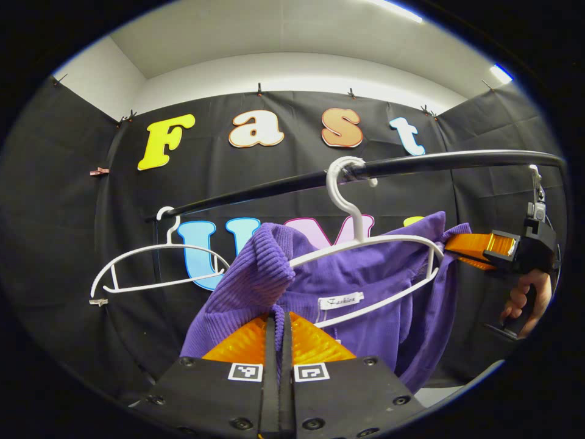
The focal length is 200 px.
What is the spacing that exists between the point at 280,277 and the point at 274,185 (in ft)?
0.40

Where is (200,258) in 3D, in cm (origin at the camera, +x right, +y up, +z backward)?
(-34.0, -16.5, -64.8)

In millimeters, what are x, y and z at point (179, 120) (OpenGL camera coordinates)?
(-527, 546, -701)

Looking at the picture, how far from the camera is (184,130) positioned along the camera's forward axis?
0.70m

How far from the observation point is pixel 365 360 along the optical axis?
0.06 m

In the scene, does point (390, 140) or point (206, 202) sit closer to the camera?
point (206, 202)

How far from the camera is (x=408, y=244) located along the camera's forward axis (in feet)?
0.66

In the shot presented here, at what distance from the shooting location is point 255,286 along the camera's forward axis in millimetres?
117

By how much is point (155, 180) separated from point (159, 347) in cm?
91.3

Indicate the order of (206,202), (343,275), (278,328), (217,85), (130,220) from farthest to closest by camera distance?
(217,85)
(130,220)
(206,202)
(343,275)
(278,328)

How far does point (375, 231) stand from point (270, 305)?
64.3 centimetres

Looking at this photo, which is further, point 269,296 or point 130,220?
point 130,220

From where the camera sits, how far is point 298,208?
69.4cm

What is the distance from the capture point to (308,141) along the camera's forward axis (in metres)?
0.72

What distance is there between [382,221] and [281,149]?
1.647 feet

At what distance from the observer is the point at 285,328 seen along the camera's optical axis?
107 millimetres

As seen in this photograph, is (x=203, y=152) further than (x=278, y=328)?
Yes

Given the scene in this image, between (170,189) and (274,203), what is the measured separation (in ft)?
1.41

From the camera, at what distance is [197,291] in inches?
24.28

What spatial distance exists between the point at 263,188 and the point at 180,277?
2.148ft

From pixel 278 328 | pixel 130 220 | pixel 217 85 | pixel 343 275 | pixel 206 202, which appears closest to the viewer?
pixel 278 328

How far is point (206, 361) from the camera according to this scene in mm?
58

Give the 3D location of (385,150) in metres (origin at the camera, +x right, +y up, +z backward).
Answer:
(0.406, 0.336, -0.728)
